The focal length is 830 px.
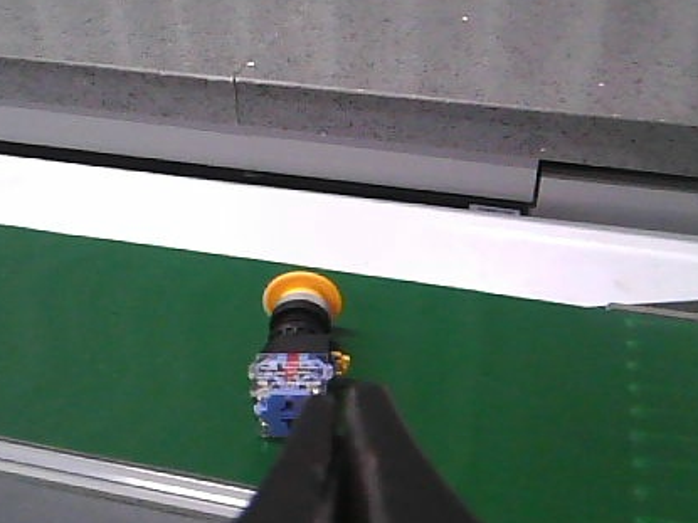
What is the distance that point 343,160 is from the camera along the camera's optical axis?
630 millimetres

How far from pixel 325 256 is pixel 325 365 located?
23.5 centimetres

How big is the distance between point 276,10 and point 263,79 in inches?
5.52

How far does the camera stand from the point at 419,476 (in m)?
0.088

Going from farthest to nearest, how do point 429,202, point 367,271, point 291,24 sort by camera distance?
point 291,24, point 429,202, point 367,271

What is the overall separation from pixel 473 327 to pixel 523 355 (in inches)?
1.17

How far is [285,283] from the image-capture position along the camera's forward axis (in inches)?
15.59

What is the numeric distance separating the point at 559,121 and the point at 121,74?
0.321 meters

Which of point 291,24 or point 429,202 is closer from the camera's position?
point 429,202

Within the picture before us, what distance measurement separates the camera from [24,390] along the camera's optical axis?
0.387 meters

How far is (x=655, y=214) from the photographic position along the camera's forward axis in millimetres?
598

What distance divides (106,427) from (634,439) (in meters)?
0.229

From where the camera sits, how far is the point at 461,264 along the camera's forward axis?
1.874ft

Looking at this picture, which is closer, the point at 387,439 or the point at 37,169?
the point at 387,439

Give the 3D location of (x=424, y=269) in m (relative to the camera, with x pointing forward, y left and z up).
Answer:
(0.567, -0.052, -0.006)

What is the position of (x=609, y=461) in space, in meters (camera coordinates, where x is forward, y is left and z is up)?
(0.351, -0.108, -0.083)

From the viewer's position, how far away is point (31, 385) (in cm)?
39.0

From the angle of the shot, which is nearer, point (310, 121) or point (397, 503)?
point (397, 503)

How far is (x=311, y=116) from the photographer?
0.601m

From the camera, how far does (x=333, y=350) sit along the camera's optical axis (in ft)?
1.275

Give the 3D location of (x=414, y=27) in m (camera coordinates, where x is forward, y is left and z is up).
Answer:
(0.676, -0.054, 0.192)

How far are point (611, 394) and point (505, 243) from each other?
0.222m

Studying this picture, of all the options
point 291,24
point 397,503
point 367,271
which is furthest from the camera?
point 291,24
